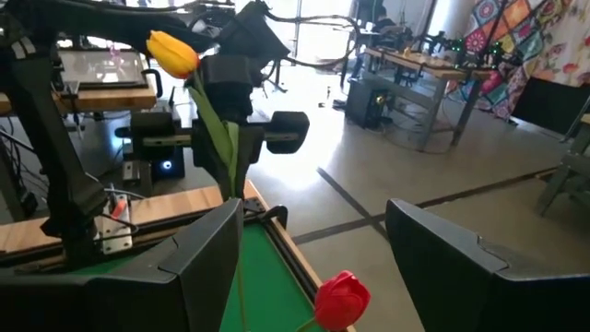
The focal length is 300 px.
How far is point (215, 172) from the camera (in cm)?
30.6
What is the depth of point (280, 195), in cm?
225.4
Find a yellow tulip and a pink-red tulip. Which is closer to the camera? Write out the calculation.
Yellow tulip: pixel (173, 53), depth ≈ 26.0 cm
Pink-red tulip: pixel (341, 297), depth ≈ 20.0 cm
Compare the depths: 20.0 < 26.0
Closer: pink-red tulip
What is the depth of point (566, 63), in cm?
351.7
